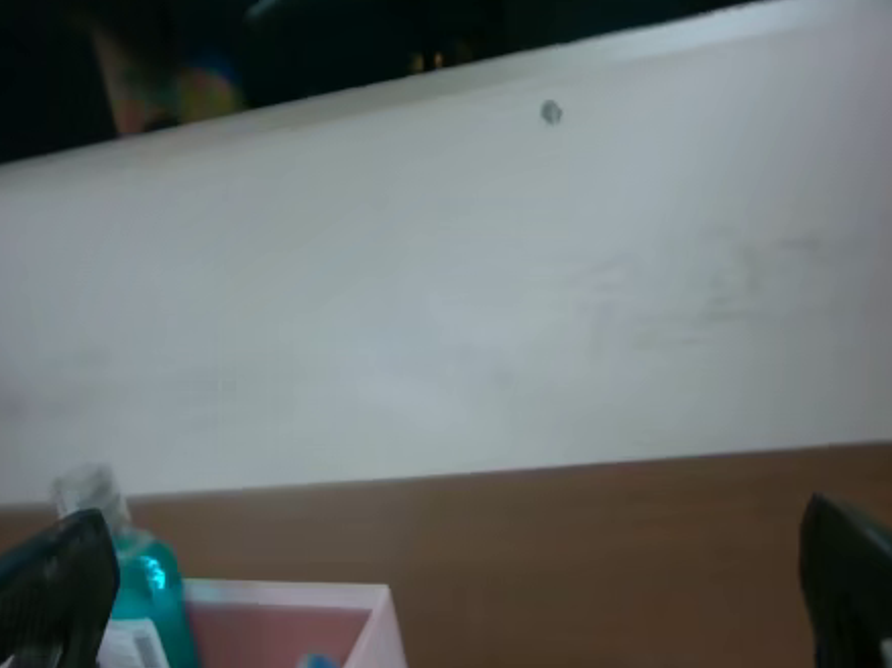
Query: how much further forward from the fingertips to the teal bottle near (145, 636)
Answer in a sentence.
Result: Measured along the approach axis, the fingertips are short of the teal bottle near (145, 636) by 6.7 inches.
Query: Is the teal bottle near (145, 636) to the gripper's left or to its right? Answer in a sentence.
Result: To reach the teal bottle near (145, 636), the hand has to go left.
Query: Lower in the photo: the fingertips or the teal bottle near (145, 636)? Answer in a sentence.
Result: In the photo, the teal bottle near (145, 636) appears lower than the fingertips.
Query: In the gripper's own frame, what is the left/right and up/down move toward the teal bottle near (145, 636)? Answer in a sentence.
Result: In the gripper's frame, pointing the fingers straight at the teal bottle near (145, 636) calls for a shift of 6.1 inches to the left and 9.3 inches down.
